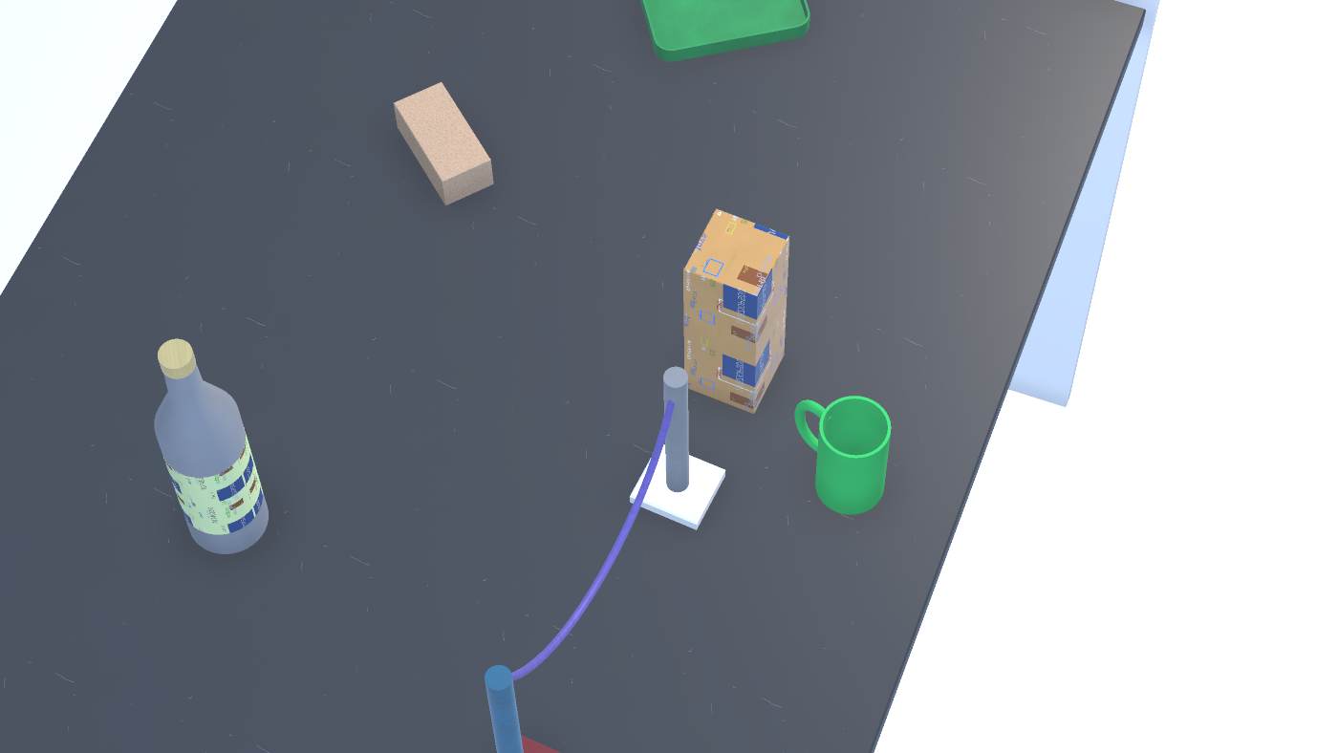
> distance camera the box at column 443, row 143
That's 2.74 m.
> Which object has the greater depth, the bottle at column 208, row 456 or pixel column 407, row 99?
It would be pixel column 407, row 99.
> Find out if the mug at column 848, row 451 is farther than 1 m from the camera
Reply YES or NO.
YES.
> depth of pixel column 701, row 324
I'd say 2.53 m.
